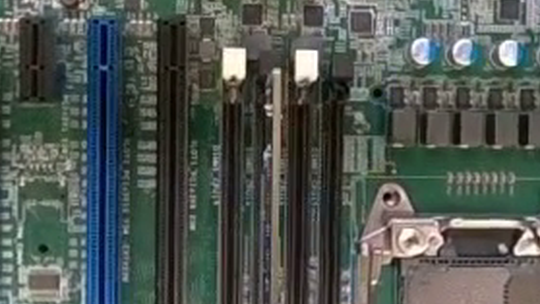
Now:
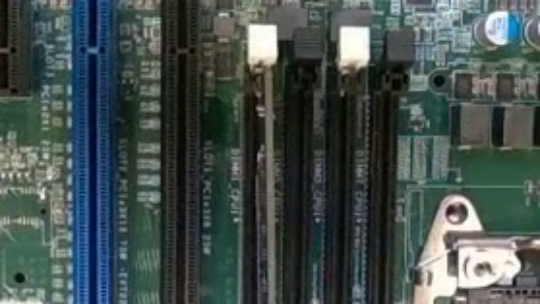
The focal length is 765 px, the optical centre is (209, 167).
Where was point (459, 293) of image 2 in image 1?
[394, 261]
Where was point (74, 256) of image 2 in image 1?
[87, 231]
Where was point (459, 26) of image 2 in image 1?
[393, 49]
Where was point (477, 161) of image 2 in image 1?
[407, 156]
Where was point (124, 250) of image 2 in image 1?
[127, 227]
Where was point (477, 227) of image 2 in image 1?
[408, 209]
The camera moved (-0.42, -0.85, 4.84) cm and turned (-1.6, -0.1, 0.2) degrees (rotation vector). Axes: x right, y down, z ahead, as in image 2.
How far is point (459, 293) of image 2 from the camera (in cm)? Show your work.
Match in image 1: (394, 261)
Lens distortion: small
Corrected for the turn = (394, 261) rotated by (1.6, 0.1, -0.2) degrees = (395, 239)
Shift in x = 395 - 459 = -64 px
Pixels from centre = 395 - 209 = 186 px
Depth = (focal length * move right - pixels from centre * move ahead) / shift = (765 * (-0.42) - 186 * 4.84) / (-64) = (-321.3 - 900.24) / (-64) = -1221.54 / (-64) = 19.1 cm
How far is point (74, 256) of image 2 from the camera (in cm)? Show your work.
Match in image 1: (87, 231)
Lens distortion: small
Corrected for the turn = (87, 231) rotated by (1.6, 0.1, -0.2) degrees = (89, 210)
Shift in y = 210 - 256 = -46 px
Pixels from centre = 210 - 167 = 43 px
Depth = (focal length * move down - pixels from centre * move ahead) / shift = (765 * (-0.85) - 43 * 4.84) / (-46) = (-650.25 - 208.12) / (-46) = -858.37 / (-46) = 18.7 cm
